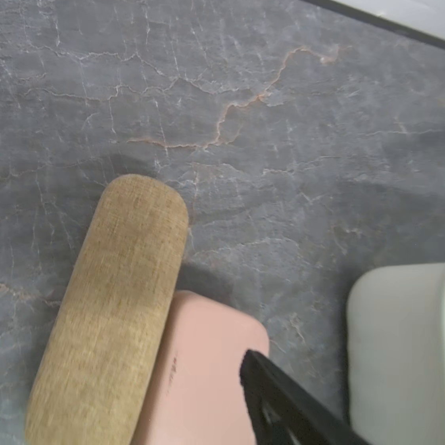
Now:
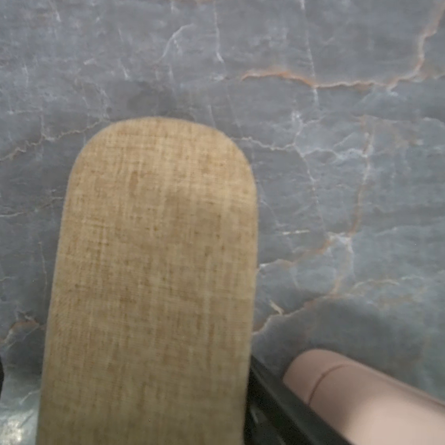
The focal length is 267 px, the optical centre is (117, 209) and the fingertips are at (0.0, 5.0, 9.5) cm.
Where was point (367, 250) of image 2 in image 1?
[200, 234]
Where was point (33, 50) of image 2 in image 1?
[4, 124]
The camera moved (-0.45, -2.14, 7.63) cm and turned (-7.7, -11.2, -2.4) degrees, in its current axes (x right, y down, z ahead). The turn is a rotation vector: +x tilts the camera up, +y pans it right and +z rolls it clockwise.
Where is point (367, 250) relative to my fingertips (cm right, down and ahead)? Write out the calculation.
Same point in image 1: (200, 234)
Lens distortion: small
Corrected for the turn = (200, 234) rotated by (7.7, 11.2, 2.4) degrees = (261, 203)
Disparity in x = 261 - 367 = -106 px
Pixels from centre = 261 - 117 = 144 px
Depth = (focal length * move right - pixels from centre * move ahead) / disparity = (267 * (-0.45) - 144 * 7.63) / (-106) = (-120.15 - 1098.72) / (-106) = -1218.87 / (-106) = 11.5 cm
Right of the camera ~ 10.8 cm
Down from the camera ~ 1.6 cm
Offset = (right, down, depth) - fingertips = (10.8, 1.6, 11.5) - (0.0, 5.0, 9.5) = (10.8, -3.4, 2.0) cm
If I closed now, would that point be between the fingertips? no
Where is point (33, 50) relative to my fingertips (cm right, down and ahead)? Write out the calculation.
Same point in image 1: (4, 124)
Lens distortion: small
Corrected for the turn = (4, 124) rotated by (7.7, 11.2, 2.4) degrees = (62, 85)
Disparity in y = 85 - 50 = 35 px
Pixels from centre = 85 - 209 = -124 px
Depth = (focal length * move down - pixels from centre * move ahead) / disparity = (267 * (-2.14) - (-124) * 7.63) / 35 = (-571.38 - (-946.12)) / 35 = 374.74 / 35 = 10.7 cm
Right of the camera ~ -3.4 cm
Down from the camera ~ -6.0 cm
Offset = (right, down, depth) - fingertips = (-3.4, -6.0, 10.7) - (0.0, 5.0, 9.5) = (-3.4, -11.0, 1.2) cm
If I closed now, would that point be between the fingertips? no
